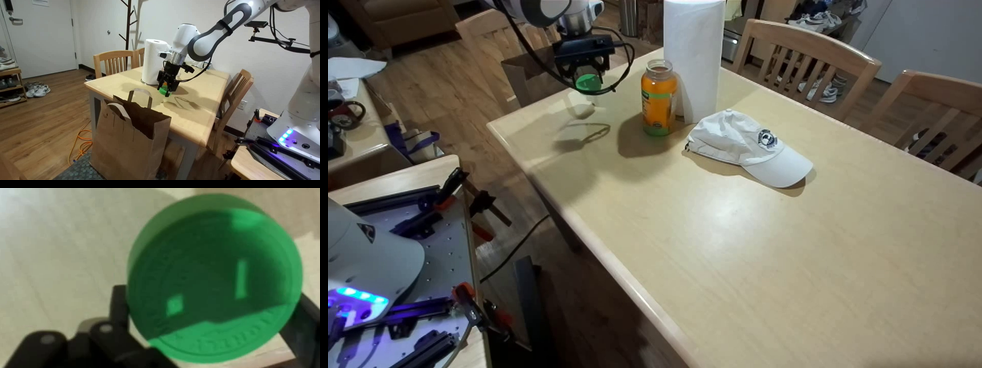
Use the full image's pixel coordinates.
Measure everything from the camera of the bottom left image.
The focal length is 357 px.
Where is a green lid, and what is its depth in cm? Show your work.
Position in the image: (216, 327)
Endpoints: (127, 278), (302, 278)
Span in pixels = 302 - 127 = 175 px
Actual span ≈ 6.7 cm
Depth = focal length * actual span / span in pixels = 357 * 6.7 / 175 = 13.7 cm
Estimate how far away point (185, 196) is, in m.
0.207
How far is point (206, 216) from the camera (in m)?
0.124
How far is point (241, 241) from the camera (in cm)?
12.9
